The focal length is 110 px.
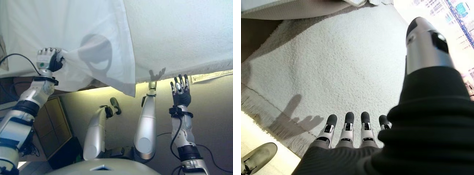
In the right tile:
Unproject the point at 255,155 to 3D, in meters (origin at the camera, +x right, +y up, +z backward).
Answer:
(-0.340, -0.224, -0.375)

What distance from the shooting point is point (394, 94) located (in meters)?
0.398

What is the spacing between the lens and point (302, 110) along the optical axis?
0.987 feet

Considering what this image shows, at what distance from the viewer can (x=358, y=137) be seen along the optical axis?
33.4cm

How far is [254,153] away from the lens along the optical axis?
379mm

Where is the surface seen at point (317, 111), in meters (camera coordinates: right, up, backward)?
(-0.108, -0.060, -0.309)

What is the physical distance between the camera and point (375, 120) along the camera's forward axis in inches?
13.99

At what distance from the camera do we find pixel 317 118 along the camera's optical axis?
0.306 metres

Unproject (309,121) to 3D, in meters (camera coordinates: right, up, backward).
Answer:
(-0.127, -0.086, -0.302)

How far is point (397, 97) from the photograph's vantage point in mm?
399

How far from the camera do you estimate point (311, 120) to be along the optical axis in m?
0.303

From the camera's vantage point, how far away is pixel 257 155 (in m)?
0.377
